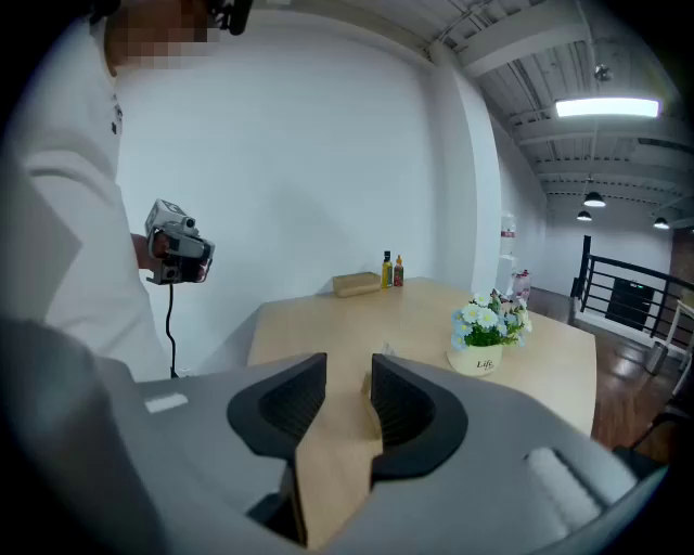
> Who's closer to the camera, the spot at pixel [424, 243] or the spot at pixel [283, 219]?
spot at pixel [283, 219]
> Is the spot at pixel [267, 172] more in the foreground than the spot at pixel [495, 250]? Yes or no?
yes
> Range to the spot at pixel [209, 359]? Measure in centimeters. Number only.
69.8
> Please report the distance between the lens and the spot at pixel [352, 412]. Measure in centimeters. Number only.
24.2
